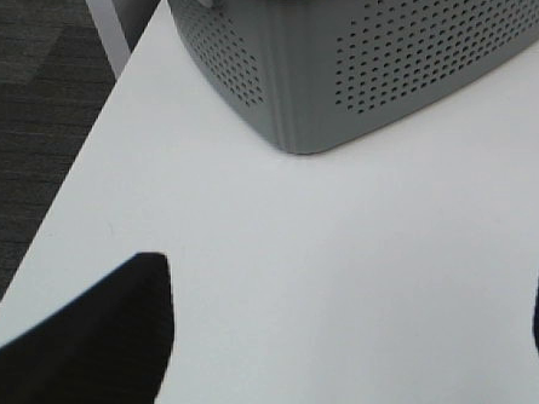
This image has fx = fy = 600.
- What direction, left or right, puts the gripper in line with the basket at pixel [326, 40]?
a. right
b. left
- b
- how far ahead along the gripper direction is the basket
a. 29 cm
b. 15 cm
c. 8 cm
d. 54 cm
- a
